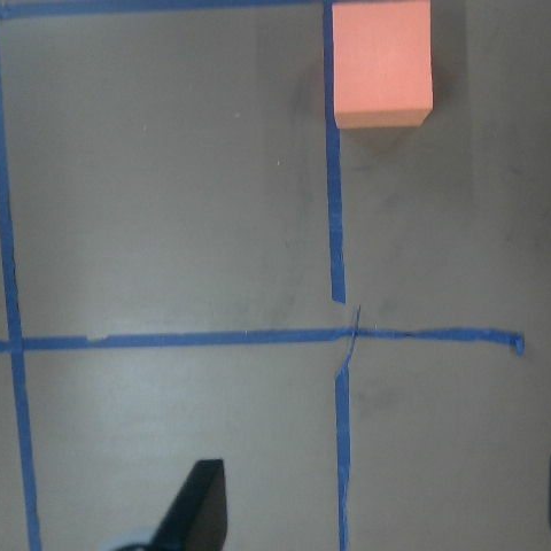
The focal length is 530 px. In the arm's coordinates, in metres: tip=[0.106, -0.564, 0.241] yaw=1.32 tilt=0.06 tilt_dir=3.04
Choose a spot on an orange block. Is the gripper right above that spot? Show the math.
Orange block: at (381, 37)
Spot straight below the gripper: (366, 342)
Offset right in the picture: about 0.011 m
Offset up in the picture: about 0.195 m
Picture right, in the arm's axes = (cos(yaw), sin(yaw)) = (cos(1.32), sin(1.32)) = (0.248, 0.969)
Picture up, in the arm's axes = (-sin(yaw), cos(yaw)) = (-0.969, 0.248)
Move = offset right * picture right + offset up * picture up = 0.011 * (0.248, 0.969) + 0.195 * (-0.969, 0.248) = (-0.186, 0.059) m
Goal = tip + move = (0.106, -0.564) + (-0.186, 0.059) = (-0.080, -0.505) m
Distance to move = sqrt((-0.186)^2 + 0.059^2) = 0.195 m
Lined up (within 0.02 m)? 0.195 >= 0.02, so no
